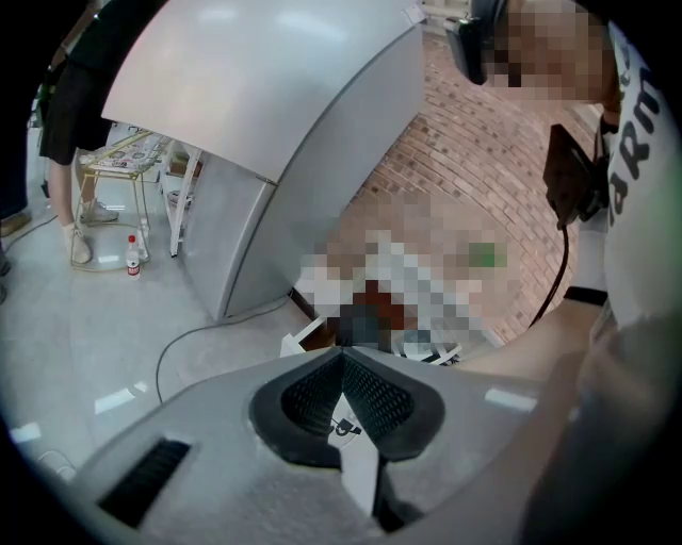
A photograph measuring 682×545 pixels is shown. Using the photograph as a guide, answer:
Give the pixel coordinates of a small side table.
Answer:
(116,164)

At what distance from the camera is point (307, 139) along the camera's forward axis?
1.235 feet

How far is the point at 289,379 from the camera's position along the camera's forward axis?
65 millimetres

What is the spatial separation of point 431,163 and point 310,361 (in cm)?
101.1

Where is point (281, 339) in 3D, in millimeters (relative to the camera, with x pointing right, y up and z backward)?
(-325, -396, -820)

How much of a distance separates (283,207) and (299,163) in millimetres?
152

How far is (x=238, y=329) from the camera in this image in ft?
2.26

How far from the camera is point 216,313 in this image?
1.939 feet

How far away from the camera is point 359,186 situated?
2.665ft

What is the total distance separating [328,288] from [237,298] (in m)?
0.54

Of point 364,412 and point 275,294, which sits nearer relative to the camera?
point 364,412

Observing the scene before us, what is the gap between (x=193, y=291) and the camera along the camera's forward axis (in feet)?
2.15

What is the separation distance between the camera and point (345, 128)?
1.430 feet

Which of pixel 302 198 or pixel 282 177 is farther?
pixel 302 198

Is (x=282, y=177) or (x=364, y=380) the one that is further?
(x=282, y=177)

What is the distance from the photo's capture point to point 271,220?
0.51m

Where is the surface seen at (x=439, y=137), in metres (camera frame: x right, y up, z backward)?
(0.548, 0.722, -0.664)

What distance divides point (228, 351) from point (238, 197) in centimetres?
63.7
